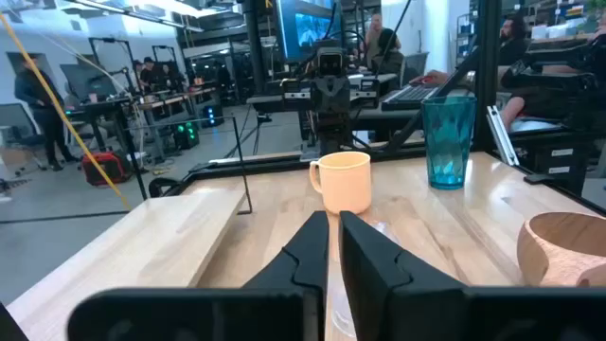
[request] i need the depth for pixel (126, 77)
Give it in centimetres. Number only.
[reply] 433.4
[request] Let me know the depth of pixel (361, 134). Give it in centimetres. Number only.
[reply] 105.9
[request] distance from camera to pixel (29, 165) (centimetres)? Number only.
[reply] 423.1
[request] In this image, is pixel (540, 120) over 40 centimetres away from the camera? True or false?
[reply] True.
